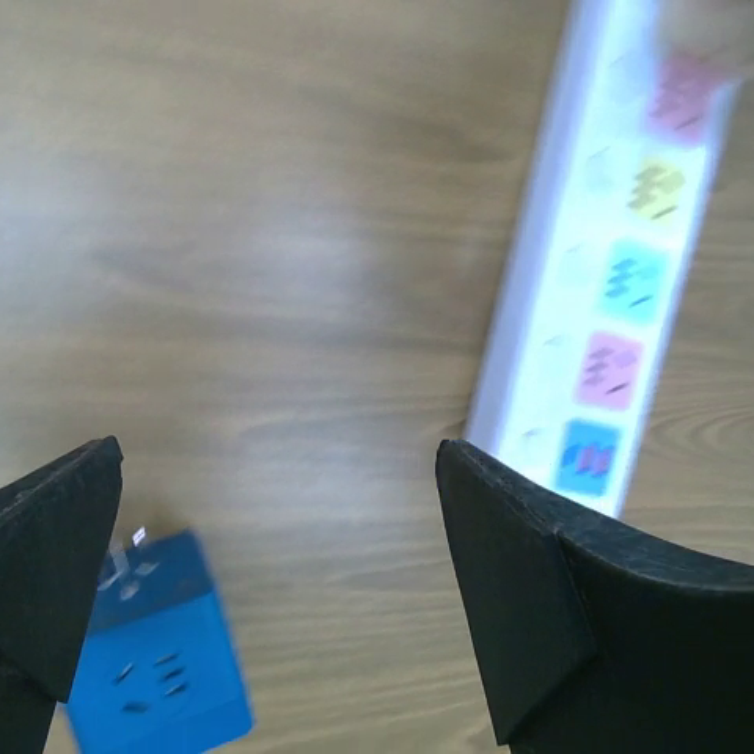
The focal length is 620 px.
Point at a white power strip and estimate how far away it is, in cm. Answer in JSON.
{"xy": [632, 140], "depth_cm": 26.1}
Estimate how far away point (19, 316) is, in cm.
22.8
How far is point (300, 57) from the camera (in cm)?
24.5
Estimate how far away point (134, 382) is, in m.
0.244
